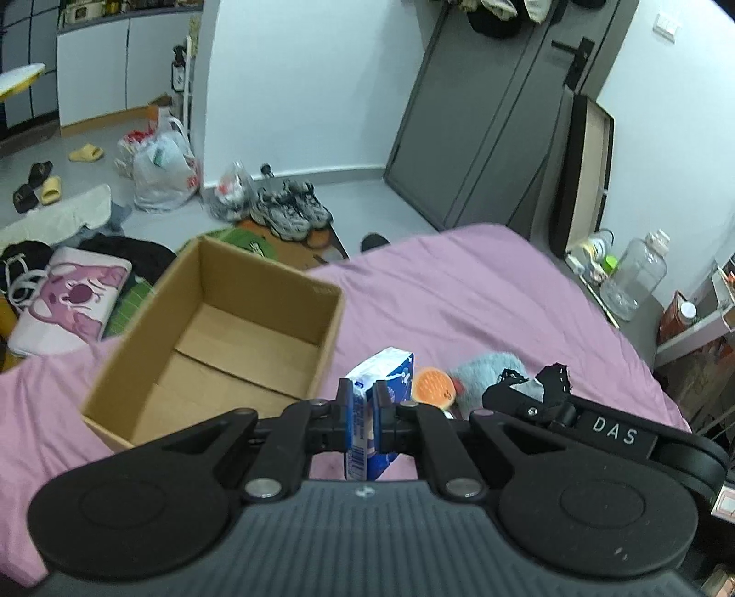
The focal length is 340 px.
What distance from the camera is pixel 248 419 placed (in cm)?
9.0

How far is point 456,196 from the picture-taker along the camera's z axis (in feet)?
4.140

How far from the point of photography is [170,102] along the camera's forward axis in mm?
1113

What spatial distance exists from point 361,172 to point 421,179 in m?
0.267

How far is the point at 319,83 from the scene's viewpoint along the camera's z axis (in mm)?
1013

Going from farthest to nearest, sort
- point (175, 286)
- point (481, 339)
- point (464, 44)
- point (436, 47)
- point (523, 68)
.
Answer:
1. point (436, 47)
2. point (464, 44)
3. point (523, 68)
4. point (481, 339)
5. point (175, 286)

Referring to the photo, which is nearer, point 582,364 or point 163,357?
point 163,357

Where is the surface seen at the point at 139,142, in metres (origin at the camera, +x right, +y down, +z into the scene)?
(-0.889, -0.656, 1.027)

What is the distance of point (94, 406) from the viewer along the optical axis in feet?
0.562

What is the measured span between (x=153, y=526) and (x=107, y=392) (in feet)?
0.673

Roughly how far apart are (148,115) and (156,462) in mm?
1647

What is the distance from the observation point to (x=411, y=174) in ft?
4.645

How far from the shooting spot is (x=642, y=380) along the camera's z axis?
1.389 feet

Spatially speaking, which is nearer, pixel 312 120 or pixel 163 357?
pixel 163 357

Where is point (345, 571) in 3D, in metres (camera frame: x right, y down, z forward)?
(-0.003, 0.039, 0.039)

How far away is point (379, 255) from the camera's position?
46.6 cm

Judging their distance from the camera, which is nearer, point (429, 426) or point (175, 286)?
point (429, 426)

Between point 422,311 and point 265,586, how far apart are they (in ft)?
1.260

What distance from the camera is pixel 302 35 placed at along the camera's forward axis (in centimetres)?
83.1

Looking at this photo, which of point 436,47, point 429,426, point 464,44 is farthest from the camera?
point 436,47

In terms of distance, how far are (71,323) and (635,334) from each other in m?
1.260

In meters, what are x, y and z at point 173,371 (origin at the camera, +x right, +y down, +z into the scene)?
(-0.176, 0.059, 0.278)

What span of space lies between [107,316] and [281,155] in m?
0.842
